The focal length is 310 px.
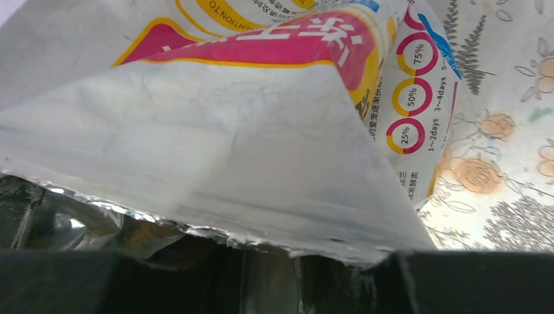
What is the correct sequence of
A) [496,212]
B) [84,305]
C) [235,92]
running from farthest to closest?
[496,212]
[235,92]
[84,305]

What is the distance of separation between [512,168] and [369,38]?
16.2 cm

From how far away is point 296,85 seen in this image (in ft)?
0.300

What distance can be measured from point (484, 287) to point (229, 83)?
81 mm

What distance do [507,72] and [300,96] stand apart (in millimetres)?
175

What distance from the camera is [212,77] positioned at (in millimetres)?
95

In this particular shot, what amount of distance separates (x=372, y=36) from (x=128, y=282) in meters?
0.116

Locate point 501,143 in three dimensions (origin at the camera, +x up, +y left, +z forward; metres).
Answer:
(0.009, -0.152, 0.207)

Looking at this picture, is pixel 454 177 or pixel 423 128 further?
pixel 454 177

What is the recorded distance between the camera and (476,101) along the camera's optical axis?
0.211 meters

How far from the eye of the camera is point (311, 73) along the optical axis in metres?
0.093

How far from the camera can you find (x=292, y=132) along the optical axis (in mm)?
87

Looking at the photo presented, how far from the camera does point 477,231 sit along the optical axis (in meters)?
0.238

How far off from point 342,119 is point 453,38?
0.171 m

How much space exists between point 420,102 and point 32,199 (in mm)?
198

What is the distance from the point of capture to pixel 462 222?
24.5 centimetres

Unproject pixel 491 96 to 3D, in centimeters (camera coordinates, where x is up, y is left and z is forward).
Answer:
(4.0, -14.2, 20.3)

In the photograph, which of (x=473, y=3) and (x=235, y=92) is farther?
(x=473, y=3)

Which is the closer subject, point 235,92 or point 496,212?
point 235,92

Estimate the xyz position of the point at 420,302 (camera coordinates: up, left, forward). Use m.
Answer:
(-0.014, -0.014, 0.030)

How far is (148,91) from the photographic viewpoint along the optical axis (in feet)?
0.315

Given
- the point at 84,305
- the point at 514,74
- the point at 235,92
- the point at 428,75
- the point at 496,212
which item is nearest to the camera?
the point at 84,305

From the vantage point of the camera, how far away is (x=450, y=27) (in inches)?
8.23
